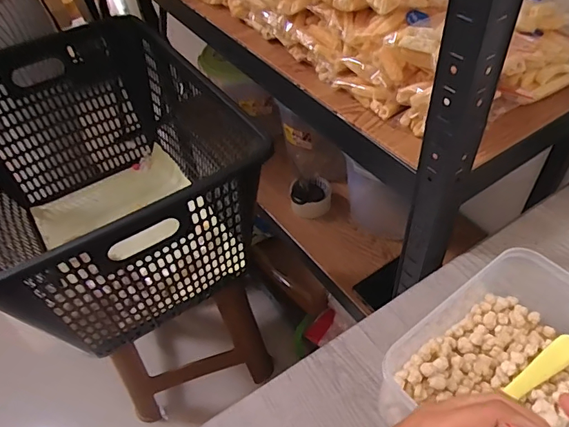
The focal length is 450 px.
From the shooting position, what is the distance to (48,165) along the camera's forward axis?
1.060m

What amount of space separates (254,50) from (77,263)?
41.0cm

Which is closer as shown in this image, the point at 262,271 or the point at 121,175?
the point at 121,175

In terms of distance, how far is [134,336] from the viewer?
2.547ft

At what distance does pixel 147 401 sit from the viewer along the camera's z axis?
111.3cm

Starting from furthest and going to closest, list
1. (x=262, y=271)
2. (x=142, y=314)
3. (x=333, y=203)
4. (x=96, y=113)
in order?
(x=262, y=271), (x=96, y=113), (x=333, y=203), (x=142, y=314)

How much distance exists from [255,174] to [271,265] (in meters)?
0.687

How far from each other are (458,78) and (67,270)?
484 millimetres

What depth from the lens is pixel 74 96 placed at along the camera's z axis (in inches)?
41.26

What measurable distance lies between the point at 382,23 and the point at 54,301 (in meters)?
0.527

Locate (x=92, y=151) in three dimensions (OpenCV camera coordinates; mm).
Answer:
(-456, -146, 1100)

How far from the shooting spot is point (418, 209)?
1.672 feet

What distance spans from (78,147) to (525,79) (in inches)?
37.23

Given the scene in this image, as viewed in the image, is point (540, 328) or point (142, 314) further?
point (142, 314)

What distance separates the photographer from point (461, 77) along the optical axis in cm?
38.3

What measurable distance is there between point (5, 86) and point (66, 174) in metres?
0.220

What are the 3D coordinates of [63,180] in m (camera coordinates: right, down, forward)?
(-0.522, -0.077, 1.096)

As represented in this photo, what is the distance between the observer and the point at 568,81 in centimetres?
54.6

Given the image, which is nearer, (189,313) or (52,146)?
(52,146)

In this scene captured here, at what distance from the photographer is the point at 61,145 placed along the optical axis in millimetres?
1063

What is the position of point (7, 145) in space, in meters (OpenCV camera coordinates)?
(-0.586, -0.142, 0.992)

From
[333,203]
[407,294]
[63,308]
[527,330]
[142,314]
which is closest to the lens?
[527,330]

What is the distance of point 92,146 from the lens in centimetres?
109.5
